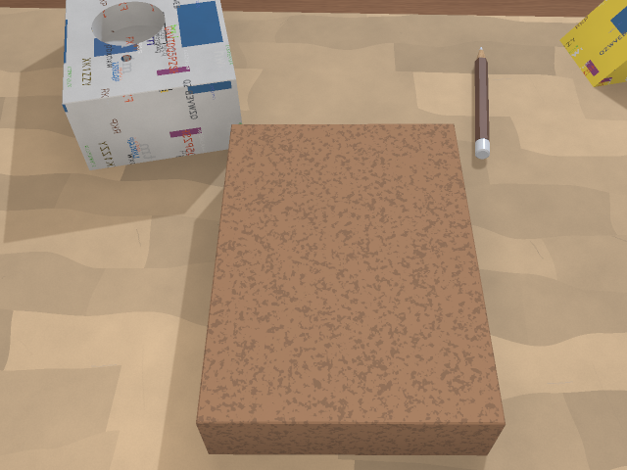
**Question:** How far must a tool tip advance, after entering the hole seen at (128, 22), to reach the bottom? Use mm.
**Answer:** 21 mm

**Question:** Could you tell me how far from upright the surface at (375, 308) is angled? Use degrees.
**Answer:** 90°

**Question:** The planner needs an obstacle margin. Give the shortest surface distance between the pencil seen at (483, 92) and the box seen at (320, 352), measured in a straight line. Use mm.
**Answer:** 26 mm

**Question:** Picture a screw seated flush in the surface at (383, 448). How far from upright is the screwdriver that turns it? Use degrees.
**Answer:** 90°

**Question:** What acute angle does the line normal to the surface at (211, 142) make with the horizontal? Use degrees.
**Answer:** 0°

